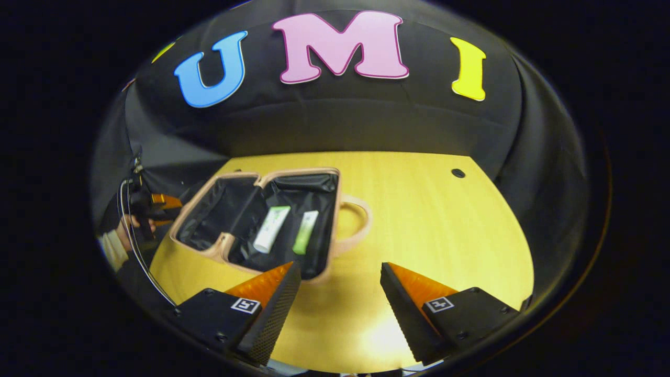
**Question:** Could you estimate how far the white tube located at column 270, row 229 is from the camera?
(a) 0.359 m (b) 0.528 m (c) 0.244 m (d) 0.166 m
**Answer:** a

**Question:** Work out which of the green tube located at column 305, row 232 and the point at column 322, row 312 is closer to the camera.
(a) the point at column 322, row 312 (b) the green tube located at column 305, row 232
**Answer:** a

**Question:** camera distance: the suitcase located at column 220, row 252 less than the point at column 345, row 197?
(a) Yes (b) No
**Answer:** a

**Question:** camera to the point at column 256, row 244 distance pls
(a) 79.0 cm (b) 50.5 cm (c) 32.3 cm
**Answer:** c

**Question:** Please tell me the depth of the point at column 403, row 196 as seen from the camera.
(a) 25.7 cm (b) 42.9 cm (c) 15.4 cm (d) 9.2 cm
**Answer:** b

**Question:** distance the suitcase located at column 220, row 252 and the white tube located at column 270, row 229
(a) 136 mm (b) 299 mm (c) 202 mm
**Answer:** a

